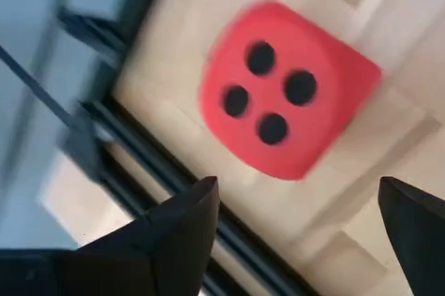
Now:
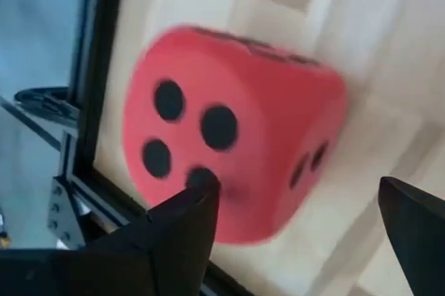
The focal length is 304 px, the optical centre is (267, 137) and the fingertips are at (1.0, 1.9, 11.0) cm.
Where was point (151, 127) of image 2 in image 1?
[236, 76]
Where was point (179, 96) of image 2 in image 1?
[271, 57]
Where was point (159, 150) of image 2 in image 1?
[240, 95]
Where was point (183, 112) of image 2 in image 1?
[271, 70]
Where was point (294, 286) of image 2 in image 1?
[291, 225]
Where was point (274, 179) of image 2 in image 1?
[328, 135]
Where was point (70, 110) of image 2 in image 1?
[112, 41]
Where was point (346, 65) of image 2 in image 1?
[378, 57]
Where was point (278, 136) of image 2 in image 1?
[344, 104]
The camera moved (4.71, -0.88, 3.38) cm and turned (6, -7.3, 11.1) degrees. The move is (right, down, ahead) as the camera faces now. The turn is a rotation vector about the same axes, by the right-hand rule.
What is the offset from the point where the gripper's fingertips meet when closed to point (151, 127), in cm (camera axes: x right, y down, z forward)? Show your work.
Same point in image 1: (236, 76)
Lens distortion: small
Without the rotation = (236, 76) rotated by (-6, 7.3, -11.1) degrees = (267, 112)
Shift in x = 267 − 151 = 116 px
Pixels from centre = 267 − 267 = 0 px
Depth = (focal length × move right − pixels from centre × move ahead) ÷ shift = (304 × 4.71 − 0 × 3.38) ÷ 116 = (1431.84 − 0) ÷ 116 = 1431.84 ÷ 116 = 12.3 cm
Right of the camera = (x − centre x) × depth ÷ focal length = (151 − 267) × 12.3 ÷ 304 = -4.7 cm
Down from the camera = (y − centre y) × depth ÷ focal length = (127 − 137) × 12.3 ÷ 304 = -0.4 cm
From the fingertips = (right, down, depth) − fingertips = (-4.7, -0.4, 12.3) − (1.0, 1.9, 11.0) = (-5.7, -2.3, 1.3) cm
Would closing now pinch that exact spot? no
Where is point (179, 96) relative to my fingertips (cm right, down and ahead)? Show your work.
Same point in image 1: (271, 57)
Lens distortion: small
Without the rotation = (271, 57) rotated by (-6, 7.3, -11.1) degrees = (297, 87)
Shift in x = 297 − 179 = 118 px
Pixels from centre = 297 − 267 = 30 px
Depth = (focal length × move right − pixels from centre × move ahead) ÷ shift = (304 × 4.71 − 30 × 3.38) ÷ 118 = (1431.84 − 101.4) ÷ 118 = 1330.44 ÷ 118 = 11.3 cm
Right of the camera = (x − centre x) × depth ÷ focal length = (179 − 267) × 11.3 ÷ 304 = -3.3 cm
Down from the camera = (y − centre y) × depth ÷ focal length = (96 − 137) × 11.3 ÷ 304 = -1.5 cm
From the fingertips = (right, down, depth) − fingertips = (-3.3, -1.5, 11.3) − (1.0, 1.9, 11.0) = (-4.3, -3.4, 0.3) cm
Would closing now pinch that exact spot? no
